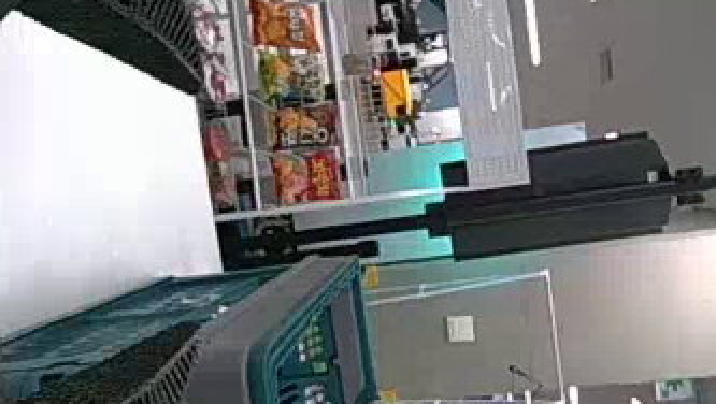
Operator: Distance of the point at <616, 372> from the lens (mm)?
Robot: Depth: 2126 mm.
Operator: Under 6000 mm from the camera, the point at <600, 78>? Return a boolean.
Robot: true
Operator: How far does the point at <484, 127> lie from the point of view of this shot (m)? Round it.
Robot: The depth is 1.48 m.
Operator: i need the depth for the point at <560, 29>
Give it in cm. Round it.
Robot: Roughly 504 cm.
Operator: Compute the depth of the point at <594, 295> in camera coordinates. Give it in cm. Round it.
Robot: 212 cm or so.
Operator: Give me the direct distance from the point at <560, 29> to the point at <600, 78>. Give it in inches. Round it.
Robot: Estimated: 51 in.
